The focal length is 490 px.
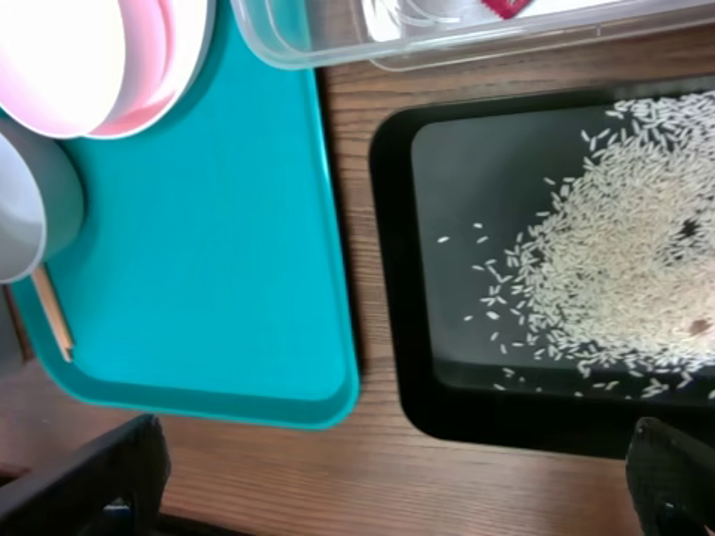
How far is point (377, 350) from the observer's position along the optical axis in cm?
32.4

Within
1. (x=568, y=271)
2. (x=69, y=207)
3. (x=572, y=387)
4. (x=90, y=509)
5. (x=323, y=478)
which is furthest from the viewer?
(x=323, y=478)

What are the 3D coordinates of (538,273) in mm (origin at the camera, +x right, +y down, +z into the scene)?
(102, 3, 263)

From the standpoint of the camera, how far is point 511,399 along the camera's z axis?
29.4 cm

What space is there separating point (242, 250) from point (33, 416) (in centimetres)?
33.5

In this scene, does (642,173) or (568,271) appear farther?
(568,271)

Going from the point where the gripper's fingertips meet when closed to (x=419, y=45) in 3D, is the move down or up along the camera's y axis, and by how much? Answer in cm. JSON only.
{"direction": "up", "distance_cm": 14.4}

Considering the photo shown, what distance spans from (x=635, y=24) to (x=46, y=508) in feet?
0.85

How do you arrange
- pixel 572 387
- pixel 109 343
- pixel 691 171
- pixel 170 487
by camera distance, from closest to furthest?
pixel 691 171 → pixel 572 387 → pixel 109 343 → pixel 170 487

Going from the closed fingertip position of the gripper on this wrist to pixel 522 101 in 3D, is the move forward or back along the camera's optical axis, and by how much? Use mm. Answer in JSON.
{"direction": "forward", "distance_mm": 139}

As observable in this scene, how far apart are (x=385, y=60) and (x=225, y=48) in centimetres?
10.2

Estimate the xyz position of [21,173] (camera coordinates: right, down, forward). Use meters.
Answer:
(-0.251, -0.071, 0.380)

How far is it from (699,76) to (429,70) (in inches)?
4.97

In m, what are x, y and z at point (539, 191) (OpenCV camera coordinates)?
(0.097, -0.041, 0.248)

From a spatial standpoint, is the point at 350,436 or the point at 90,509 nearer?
the point at 90,509

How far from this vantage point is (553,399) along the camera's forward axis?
0.28 meters

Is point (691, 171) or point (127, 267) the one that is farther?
point (127, 267)

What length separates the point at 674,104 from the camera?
21.2 cm

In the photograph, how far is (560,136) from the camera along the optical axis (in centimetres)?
23.6

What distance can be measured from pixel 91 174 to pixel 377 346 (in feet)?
0.79

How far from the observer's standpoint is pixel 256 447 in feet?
1.31

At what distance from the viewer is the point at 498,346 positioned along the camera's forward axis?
0.29 metres

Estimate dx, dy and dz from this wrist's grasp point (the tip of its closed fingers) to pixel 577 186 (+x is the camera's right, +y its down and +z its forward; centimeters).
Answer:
(10.6, -7.6, 14.6)

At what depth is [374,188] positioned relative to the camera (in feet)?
0.82

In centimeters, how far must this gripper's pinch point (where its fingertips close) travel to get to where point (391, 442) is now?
26.7

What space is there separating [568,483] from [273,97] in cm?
30.4

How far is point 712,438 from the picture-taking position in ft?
0.79
